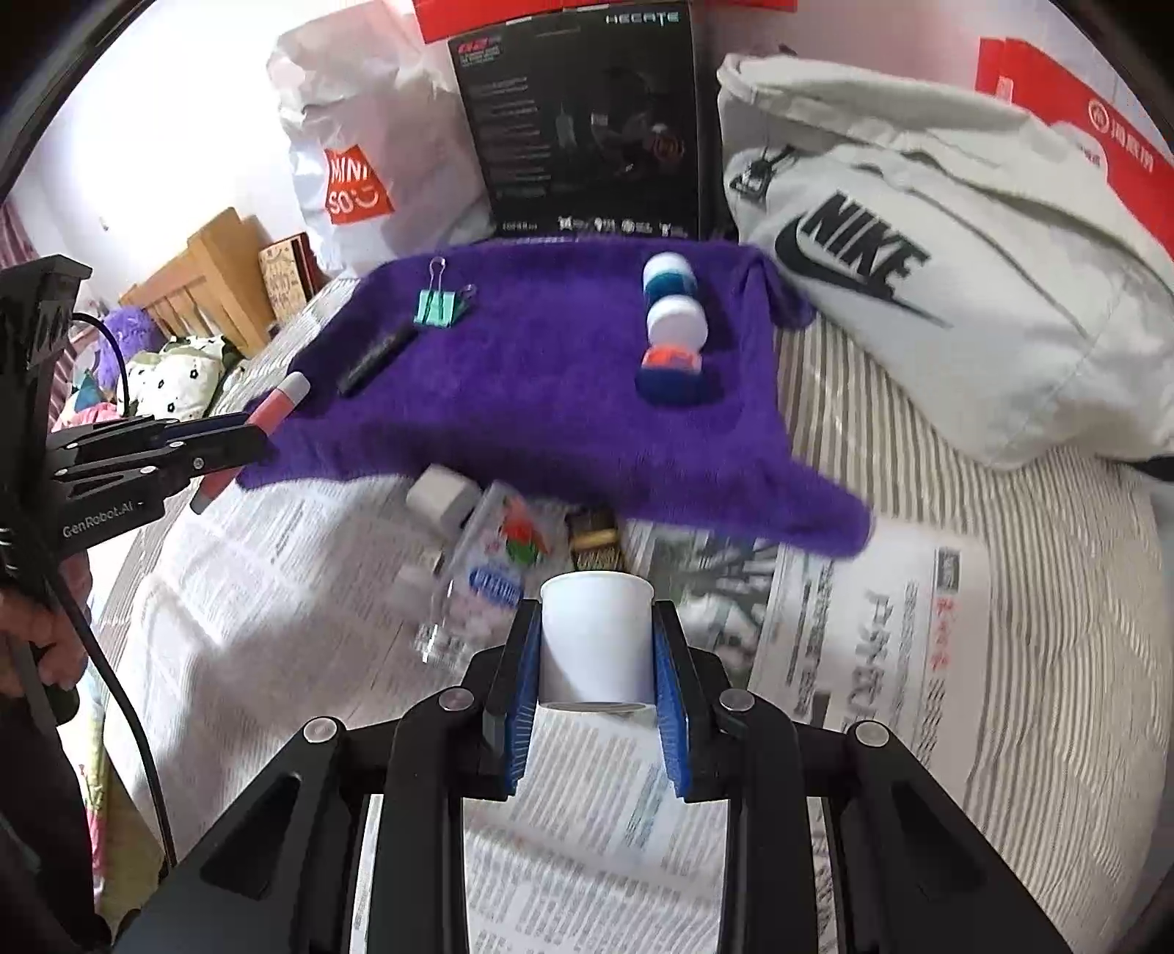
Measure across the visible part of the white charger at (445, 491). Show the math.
Physical size ~ 2.8 cm
Edge pixels: (427, 524), (456, 473)
Apparent size = sqrt((456 - 427)**2 + (524 - 473)**2) = 59 px
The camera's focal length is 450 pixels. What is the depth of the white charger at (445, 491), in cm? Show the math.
Depth = focal length * physical size / apparent size = 450 * 2.8 / 59 = 21.4 cm
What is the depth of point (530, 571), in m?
0.193
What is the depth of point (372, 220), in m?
0.337
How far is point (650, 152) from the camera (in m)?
0.288
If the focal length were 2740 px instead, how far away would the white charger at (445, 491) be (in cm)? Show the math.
Depth = focal length * physical size / apparent size = 2740 * 2.8 / 59 = 130.0 cm
